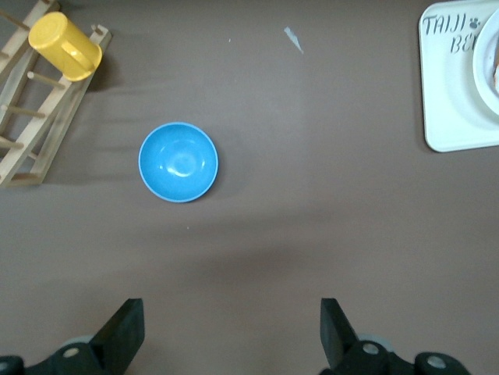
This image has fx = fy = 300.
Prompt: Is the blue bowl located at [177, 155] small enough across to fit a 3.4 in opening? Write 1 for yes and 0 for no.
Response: 0

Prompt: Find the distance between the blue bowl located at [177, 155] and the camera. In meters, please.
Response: 0.55 m

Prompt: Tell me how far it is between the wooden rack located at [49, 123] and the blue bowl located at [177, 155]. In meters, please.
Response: 0.21 m

